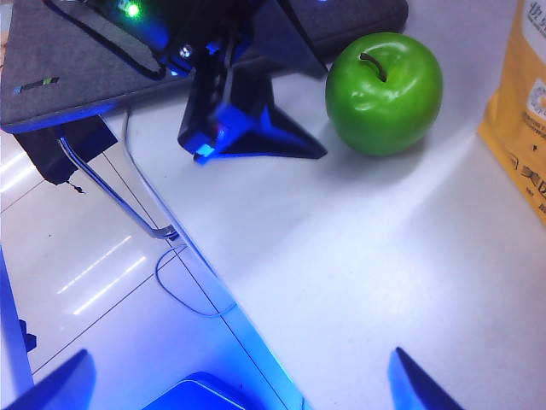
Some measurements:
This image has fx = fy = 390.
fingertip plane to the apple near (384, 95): 0.187 m
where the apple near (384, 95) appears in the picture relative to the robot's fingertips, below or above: above
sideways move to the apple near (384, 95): 0.073 m to the right
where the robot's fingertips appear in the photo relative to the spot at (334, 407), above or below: above
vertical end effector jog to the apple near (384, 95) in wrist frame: 0.011 m up
